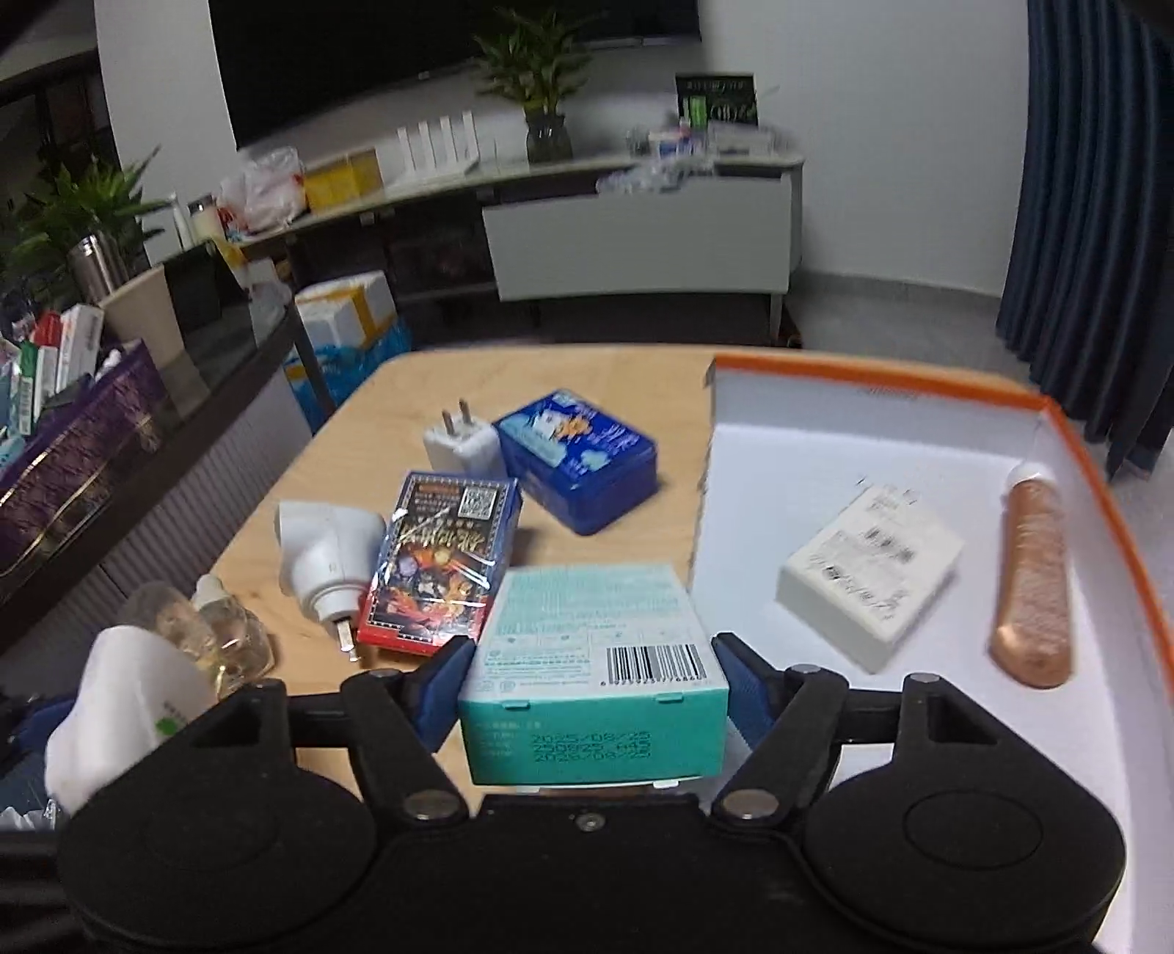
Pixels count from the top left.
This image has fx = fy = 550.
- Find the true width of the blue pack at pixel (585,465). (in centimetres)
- 6.2 centimetres
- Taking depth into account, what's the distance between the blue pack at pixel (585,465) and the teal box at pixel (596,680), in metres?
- Roughly 0.167 metres in a straight line.
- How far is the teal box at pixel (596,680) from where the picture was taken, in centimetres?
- I'd say 12.0 centimetres.
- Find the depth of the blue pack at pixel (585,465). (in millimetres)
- Close to 275 millimetres.
